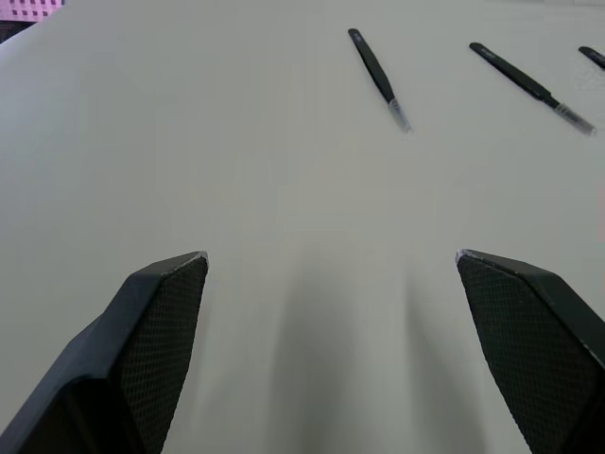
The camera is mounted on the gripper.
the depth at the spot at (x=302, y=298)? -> Looks like 124 mm.
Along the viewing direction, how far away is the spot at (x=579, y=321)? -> I'd say 61 mm.
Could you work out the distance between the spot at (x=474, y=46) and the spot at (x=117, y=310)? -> Close to 256 mm.
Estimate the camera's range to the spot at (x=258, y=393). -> About 104 mm.
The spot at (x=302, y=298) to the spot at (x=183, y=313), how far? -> Around 48 mm, point to point.
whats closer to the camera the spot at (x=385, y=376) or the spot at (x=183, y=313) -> The spot at (x=183, y=313) is nearer the lens.
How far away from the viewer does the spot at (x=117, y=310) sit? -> 64 mm, roughly.
